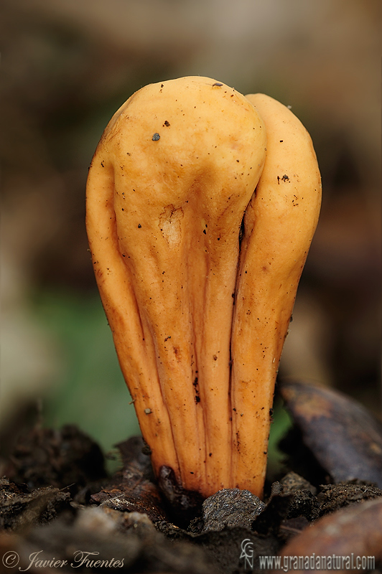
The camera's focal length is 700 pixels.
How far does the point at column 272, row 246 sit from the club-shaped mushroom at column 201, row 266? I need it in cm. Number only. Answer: 1.7
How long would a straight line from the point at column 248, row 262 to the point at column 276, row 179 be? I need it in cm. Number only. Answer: 1.9
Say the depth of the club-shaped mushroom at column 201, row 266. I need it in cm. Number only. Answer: 15.3
